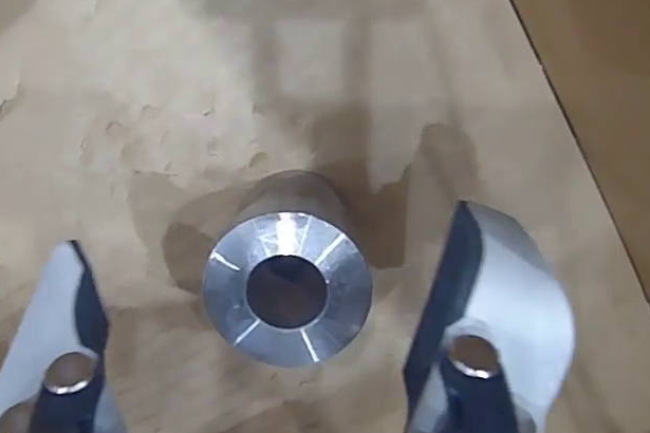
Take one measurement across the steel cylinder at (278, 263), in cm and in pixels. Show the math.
Physical size ≈ 4.0 cm
Edges: (230, 229), (364, 324)
Apparent size = √((364 - 230)² + (324 - 229)²) = 164 px
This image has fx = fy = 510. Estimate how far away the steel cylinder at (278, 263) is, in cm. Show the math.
Distance = focal length · physical size / apparent size = 510 · 4.0 / 164 = 12.4 cm
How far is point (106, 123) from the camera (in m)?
0.160
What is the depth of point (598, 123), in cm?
13.0
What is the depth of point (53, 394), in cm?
8.3
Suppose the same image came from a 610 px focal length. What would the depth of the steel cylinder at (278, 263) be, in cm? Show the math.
Distance = focal length · physical size / apparent size = 610 · 4.0 / 164 = 14.9 cm
